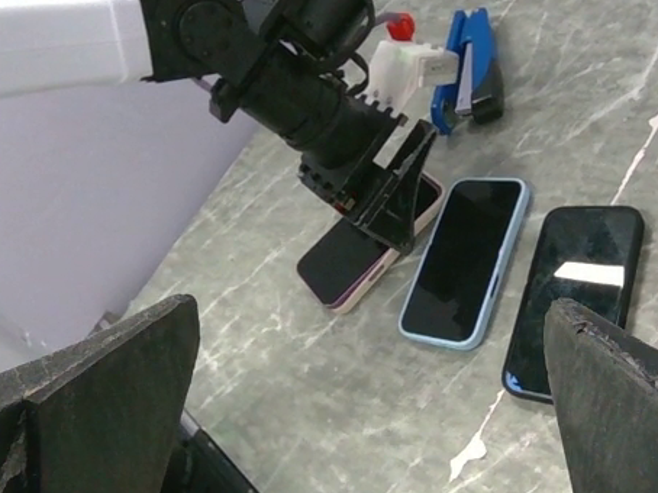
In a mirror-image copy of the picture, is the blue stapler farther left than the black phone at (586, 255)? no
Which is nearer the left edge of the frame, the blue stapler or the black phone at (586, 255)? the blue stapler
